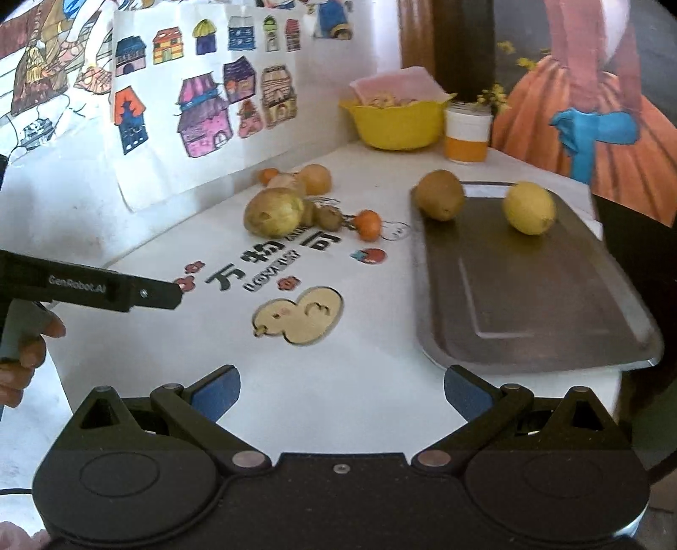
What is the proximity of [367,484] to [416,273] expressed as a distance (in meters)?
0.22

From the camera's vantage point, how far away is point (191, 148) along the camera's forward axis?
0.35m

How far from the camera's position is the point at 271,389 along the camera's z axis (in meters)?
0.19

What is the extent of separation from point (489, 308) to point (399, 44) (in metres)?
0.64

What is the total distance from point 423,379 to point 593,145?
0.82 m

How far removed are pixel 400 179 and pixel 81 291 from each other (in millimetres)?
426

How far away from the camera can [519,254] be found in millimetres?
275

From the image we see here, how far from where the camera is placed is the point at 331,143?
1.915 ft

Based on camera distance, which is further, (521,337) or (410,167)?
(410,167)

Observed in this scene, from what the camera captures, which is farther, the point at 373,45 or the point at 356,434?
the point at 373,45

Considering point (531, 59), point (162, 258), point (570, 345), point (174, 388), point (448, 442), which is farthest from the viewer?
point (531, 59)

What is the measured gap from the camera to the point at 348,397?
180 millimetres

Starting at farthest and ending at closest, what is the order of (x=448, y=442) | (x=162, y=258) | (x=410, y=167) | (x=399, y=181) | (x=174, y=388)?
(x=410, y=167), (x=399, y=181), (x=162, y=258), (x=174, y=388), (x=448, y=442)

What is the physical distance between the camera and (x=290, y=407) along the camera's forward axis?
177 mm

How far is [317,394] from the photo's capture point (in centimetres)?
18.3

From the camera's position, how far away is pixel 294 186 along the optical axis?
36.6 centimetres

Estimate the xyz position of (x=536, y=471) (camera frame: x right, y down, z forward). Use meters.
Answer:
(0.038, 0.035, 0.046)

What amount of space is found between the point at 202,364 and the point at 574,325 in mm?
279

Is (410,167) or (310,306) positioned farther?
(410,167)

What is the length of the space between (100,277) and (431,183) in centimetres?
31.0

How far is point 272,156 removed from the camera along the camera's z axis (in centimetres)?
47.0

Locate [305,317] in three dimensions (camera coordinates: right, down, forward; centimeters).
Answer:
(-2.7, 1.9, 23.5)

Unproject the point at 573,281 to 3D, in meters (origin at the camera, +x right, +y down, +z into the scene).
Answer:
(0.212, -0.010, 0.234)
